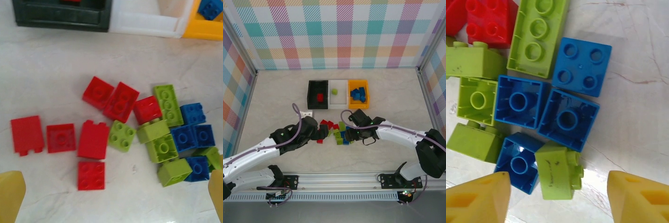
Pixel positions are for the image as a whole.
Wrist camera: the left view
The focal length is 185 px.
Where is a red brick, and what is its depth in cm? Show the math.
Position in the image: (92, 175)
Endpoints: (91, 161), (91, 189)
Apparent span = 189 - 161 = 28 px
Physical span: about 3.1 cm
Distance from the camera = focal length * physical span / apparent span = 185 * 3.1 / 28 = 20.5 cm
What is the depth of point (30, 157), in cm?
21.8
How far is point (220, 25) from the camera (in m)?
0.30
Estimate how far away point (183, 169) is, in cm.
23.0
